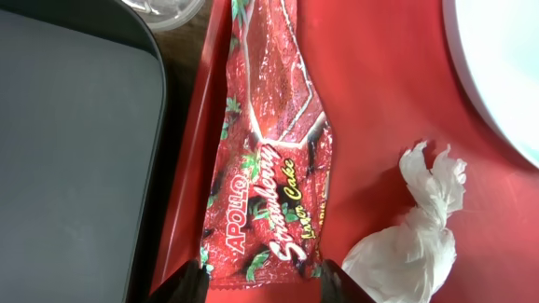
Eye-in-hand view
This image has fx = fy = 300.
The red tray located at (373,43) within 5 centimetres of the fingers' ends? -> No
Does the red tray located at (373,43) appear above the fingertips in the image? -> Yes
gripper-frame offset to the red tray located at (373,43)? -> Right by 4.5 centimetres, up by 6.4 centimetres, forward by 6.2 centimetres
